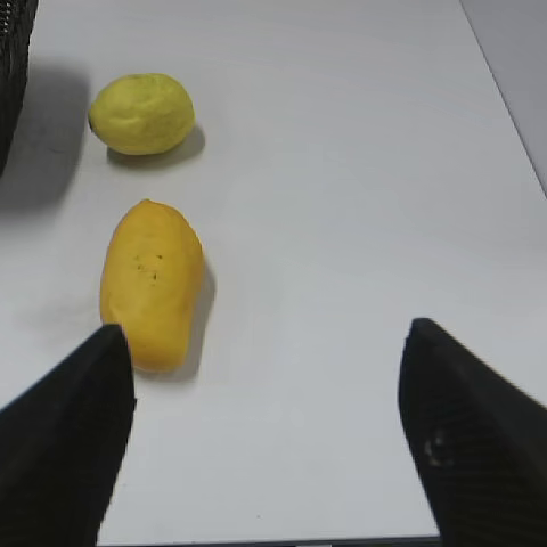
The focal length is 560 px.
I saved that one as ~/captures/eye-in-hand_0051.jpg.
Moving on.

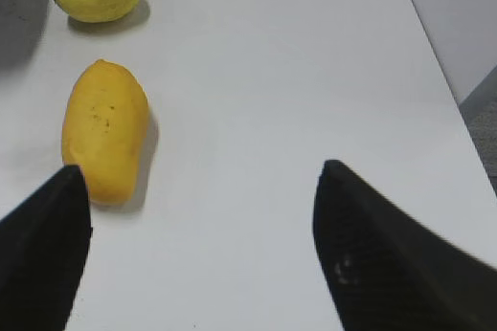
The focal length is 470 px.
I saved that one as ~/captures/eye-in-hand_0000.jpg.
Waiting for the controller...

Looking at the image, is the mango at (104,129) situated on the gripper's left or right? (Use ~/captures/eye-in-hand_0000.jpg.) left
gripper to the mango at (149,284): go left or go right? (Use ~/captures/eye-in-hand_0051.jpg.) left
